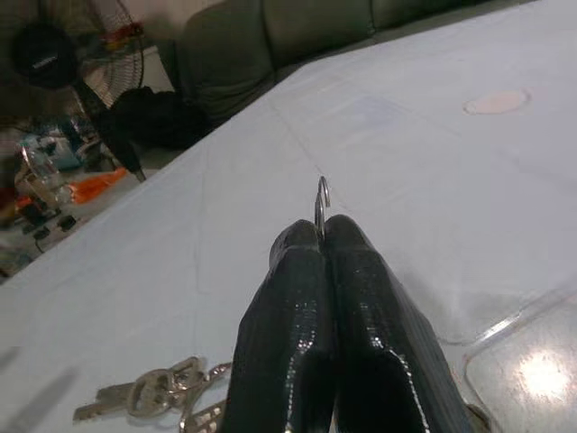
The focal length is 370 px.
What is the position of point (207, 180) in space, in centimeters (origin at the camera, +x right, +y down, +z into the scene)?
(-8.7, -3.4, 39.5)

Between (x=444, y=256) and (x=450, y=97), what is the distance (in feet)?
0.755

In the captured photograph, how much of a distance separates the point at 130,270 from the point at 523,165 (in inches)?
11.28

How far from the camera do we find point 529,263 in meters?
0.162

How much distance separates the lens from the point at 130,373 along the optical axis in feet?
0.626

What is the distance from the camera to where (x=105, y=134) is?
3.467 feet

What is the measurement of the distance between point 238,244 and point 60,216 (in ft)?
4.643

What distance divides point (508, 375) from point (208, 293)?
0.161 metres

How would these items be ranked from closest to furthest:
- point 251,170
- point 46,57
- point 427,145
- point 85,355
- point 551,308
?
point 551,308, point 85,355, point 427,145, point 251,170, point 46,57

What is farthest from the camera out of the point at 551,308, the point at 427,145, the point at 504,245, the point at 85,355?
the point at 427,145

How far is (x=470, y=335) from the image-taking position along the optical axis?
144mm

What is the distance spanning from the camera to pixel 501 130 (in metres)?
0.268

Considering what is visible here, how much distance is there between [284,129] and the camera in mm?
455

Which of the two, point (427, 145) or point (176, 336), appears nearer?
point (176, 336)

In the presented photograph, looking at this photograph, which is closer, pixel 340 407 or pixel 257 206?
pixel 340 407

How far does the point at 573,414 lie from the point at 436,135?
0.227 metres

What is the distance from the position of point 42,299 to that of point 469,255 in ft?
1.040

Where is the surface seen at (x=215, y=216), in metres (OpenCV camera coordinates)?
(-0.063, 0.004, 0.313)

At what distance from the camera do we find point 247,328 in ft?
0.207

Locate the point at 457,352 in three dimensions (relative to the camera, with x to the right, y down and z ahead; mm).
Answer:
(66, 54, 140)

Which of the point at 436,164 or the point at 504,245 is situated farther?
the point at 436,164

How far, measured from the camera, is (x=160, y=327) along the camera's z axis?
21.6 centimetres

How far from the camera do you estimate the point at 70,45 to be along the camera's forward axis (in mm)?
860
